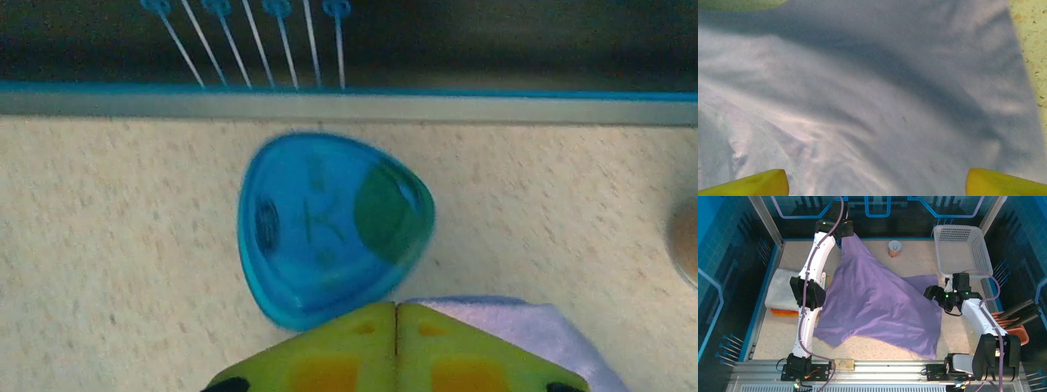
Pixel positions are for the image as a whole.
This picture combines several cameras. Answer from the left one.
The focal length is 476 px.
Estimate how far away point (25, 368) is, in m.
0.289
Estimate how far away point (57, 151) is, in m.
0.338
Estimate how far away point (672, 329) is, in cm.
31.6
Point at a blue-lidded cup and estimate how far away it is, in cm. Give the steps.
Pixel: (332, 226)
Edges: (240, 255), (419, 180)
Size in the image = sqrt((419 - 240)^2 + (255 - 180)^2) = 194 px
True size: about 9.3 cm
Distance from the camera = focal length * true size / size in the image = 476 * 9.3 / 194 = 22.8 cm
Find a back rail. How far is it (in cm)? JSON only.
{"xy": [390, 103], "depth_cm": 37.3}
